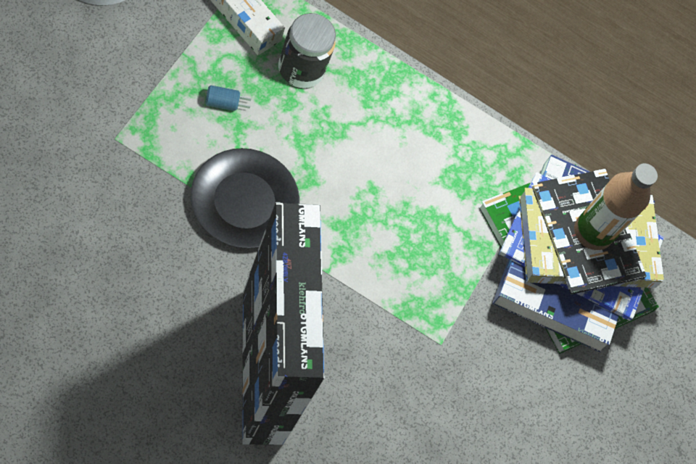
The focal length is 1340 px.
Let me know the depth of the point at 309,36. Measure in centimetres.
Answer:
193 cm
Answer this for the image: the book at 568,250 closer to the camera than the point at 658,76? Yes or no?
Answer:
yes
Guess how far the charger at 225,98 is from the lens. Measure in centimetres.
Answer:
196 cm
How much distance separates the camera from the jar at 307,50? Measure in centimetres.
Answer:
192 cm
Depth of the box at 283,325 from the viewer? Measure in centimetres.
Answer:
154 cm
The point at 308,43 — depth? Measure in centimetres.
Answer:
193 cm
Please tell me the depth of the point at 44,9 as seen from the camera. Measure in centimetres.
Answer:
199 cm
